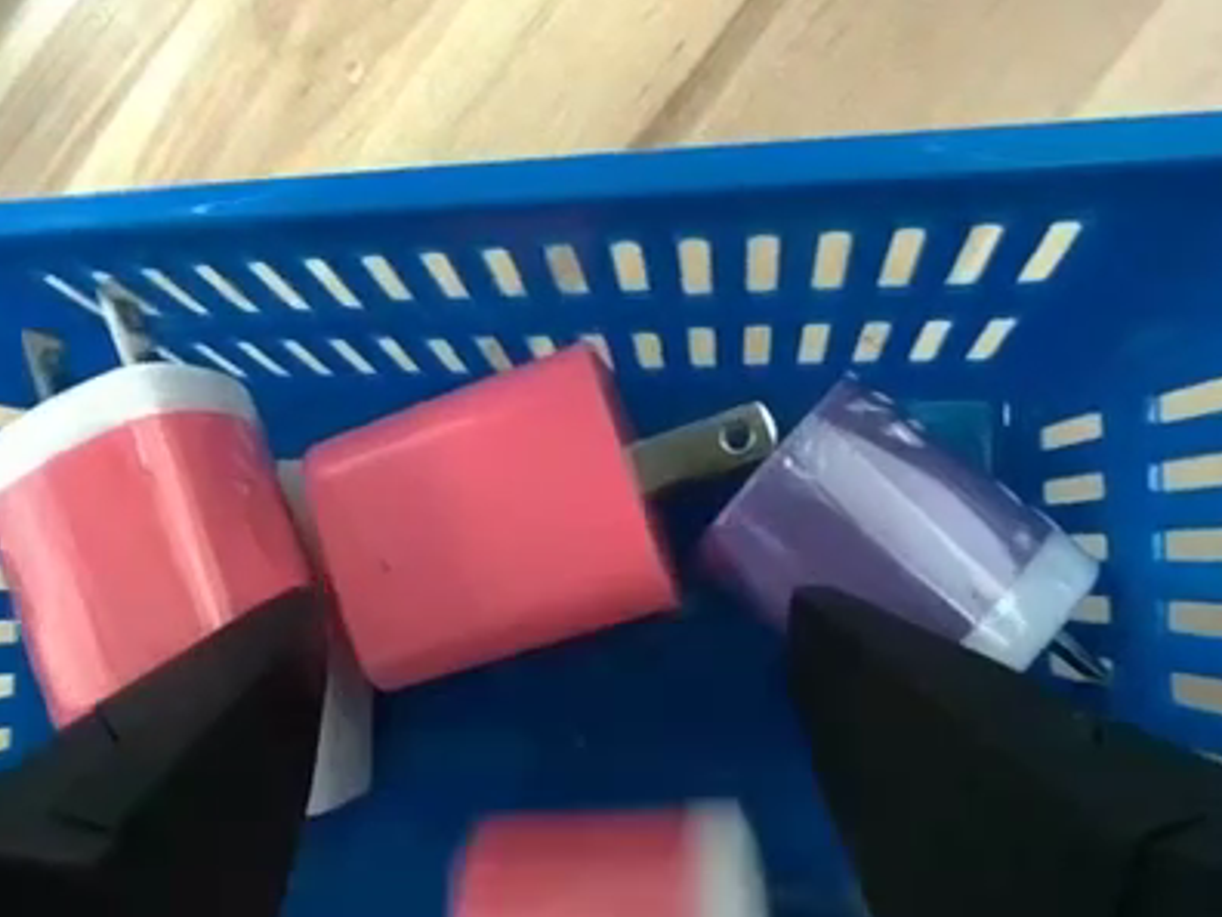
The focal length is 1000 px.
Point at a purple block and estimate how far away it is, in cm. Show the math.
Pixel: (899, 529)
Edge pixels: (766, 461), (1036, 662)
Span in the image = √((1036 − 766)² + (662 − 461)²) = 337 px
Physical span ≈ 3.5 cm
Depth = focal length × physical span ÷ span in the image = 1000 × 3.5 ÷ 337 = 10.4 cm
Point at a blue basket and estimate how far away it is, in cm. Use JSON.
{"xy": [1208, 251], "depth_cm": 9.2}
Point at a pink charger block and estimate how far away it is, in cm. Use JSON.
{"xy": [482, 514], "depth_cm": 11.6}
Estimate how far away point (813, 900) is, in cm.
13.3
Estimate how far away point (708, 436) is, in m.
0.127
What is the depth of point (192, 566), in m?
0.108
